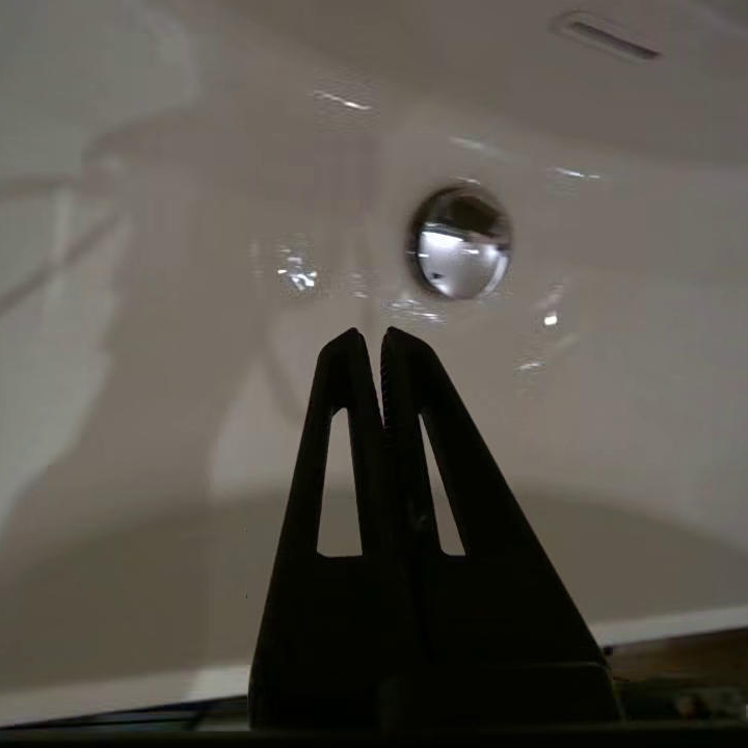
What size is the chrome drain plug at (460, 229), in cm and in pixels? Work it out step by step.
Physical size ≈ 6.6 cm
Endpoints: (453, 301), (465, 186)
Apparent size = √((465 − 453)² + (301 − 186)²) = 116 px
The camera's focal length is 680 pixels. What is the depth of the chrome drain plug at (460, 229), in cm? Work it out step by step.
Distance from the camera = focal length × physical size ÷ apparent size = 680 × 6.6 ÷ 116 = 38.7 cm
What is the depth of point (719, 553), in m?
0.482
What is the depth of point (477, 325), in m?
0.407
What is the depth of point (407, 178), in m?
0.370
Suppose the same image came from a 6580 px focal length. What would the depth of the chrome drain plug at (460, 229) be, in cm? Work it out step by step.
Distance from the camera = focal length × physical size ÷ apparent size = 6580 × 6.6 ÷ 116 = 374.4 cm
